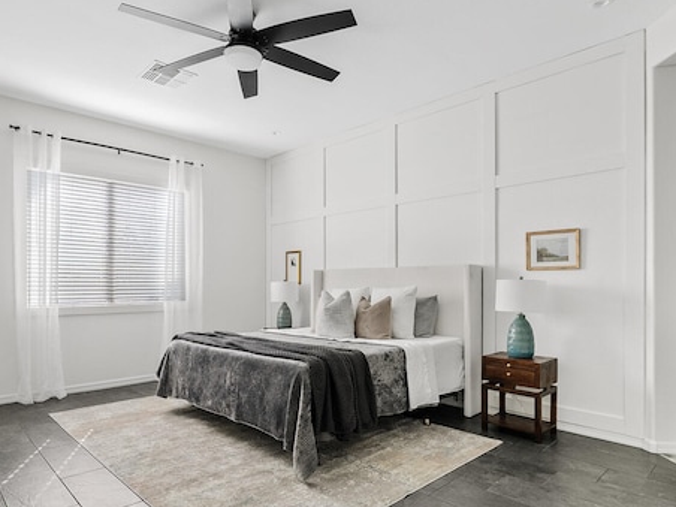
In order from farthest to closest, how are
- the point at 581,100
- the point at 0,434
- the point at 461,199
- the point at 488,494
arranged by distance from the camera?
the point at 461,199 → the point at 581,100 → the point at 0,434 → the point at 488,494

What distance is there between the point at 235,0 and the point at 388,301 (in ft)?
9.08

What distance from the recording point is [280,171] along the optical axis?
6614mm

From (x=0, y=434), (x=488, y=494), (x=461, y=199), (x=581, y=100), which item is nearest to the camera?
(x=488, y=494)

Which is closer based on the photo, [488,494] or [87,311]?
[488,494]

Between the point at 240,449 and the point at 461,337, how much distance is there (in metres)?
2.24

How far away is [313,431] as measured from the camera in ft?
9.24

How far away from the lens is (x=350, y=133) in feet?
18.5

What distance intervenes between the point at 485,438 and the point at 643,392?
1.16 m

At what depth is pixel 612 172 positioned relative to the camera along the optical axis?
3.72m

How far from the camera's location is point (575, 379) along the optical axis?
150 inches

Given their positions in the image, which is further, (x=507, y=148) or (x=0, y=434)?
(x=507, y=148)

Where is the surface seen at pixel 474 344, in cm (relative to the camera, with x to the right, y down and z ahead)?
(123, 84, 423)

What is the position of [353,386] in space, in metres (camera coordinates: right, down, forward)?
(0.10, 0.94, 3.16)

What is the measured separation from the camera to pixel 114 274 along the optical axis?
5124mm

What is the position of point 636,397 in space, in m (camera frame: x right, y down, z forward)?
(2.18, 1.06, 3.50)

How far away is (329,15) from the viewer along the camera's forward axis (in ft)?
8.57

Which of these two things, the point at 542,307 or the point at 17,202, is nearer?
the point at 542,307

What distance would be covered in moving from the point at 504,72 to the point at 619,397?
9.33ft

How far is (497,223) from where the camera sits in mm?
4326

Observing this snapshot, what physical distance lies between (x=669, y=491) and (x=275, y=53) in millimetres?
3568

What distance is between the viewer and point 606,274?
3.70m

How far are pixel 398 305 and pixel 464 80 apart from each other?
2.17 meters
